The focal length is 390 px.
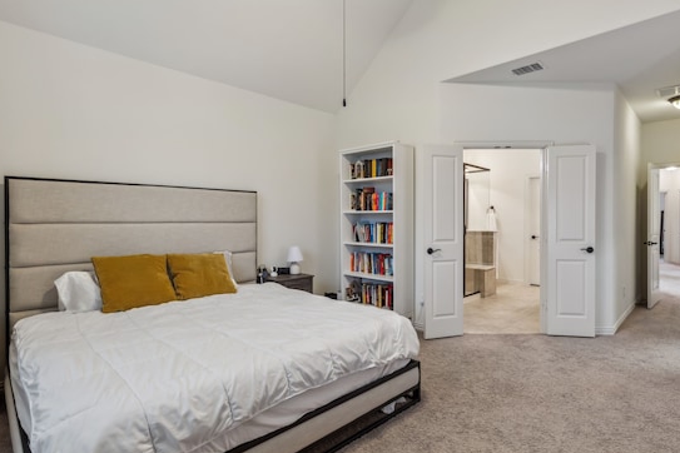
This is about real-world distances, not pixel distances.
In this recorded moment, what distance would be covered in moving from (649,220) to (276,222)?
17.4 ft

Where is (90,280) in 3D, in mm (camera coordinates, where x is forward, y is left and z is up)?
(3004, 1913, -418)

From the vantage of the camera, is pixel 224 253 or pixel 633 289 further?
pixel 633 289

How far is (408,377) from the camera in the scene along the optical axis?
2596 millimetres

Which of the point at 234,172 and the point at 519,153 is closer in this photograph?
the point at 234,172

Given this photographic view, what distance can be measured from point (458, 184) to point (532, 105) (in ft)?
4.00

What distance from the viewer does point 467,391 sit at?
2.88 metres

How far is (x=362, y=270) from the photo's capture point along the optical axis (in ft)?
15.7

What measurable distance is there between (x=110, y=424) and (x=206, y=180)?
304 cm

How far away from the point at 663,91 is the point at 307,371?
207 inches

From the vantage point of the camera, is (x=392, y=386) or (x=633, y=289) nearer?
(x=392, y=386)

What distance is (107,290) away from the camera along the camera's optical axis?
2889mm

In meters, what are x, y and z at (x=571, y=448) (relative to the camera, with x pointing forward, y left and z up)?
(2.16, -1.29, -1.24)

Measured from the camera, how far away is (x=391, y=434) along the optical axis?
2298 millimetres

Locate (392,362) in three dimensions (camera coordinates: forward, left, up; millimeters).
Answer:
(2462, -335, -861)

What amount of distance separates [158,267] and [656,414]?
3.73 meters

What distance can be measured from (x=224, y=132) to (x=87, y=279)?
2022 mm

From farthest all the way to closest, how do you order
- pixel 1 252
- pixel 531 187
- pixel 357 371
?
pixel 531 187
pixel 1 252
pixel 357 371

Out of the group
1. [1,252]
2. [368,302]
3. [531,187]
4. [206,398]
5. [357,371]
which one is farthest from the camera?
[531,187]

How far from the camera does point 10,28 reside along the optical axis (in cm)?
300

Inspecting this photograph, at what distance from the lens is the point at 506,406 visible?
2.65 m

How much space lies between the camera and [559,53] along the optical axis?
11.7ft

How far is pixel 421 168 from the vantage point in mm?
4187
